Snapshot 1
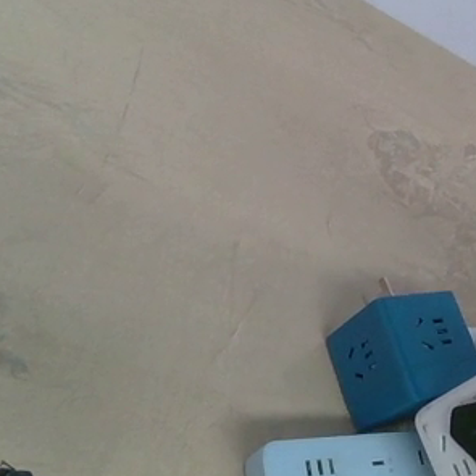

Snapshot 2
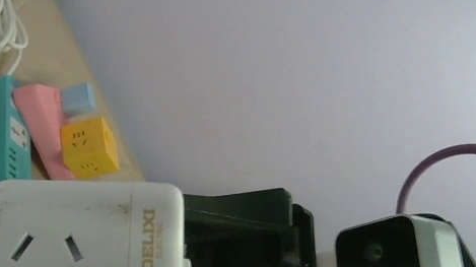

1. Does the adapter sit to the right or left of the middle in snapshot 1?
right
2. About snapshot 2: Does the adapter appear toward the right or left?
left
